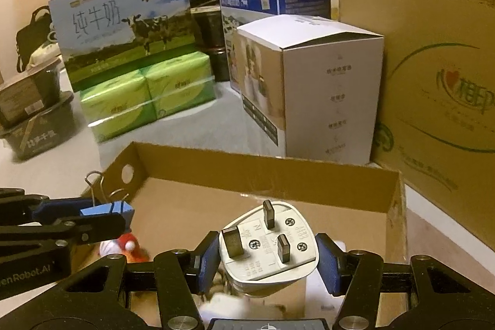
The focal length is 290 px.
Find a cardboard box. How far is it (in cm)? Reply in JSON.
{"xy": [308, 74], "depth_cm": 26.7}
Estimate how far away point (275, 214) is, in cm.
13.9
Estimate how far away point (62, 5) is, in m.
0.357
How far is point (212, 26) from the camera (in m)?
0.567
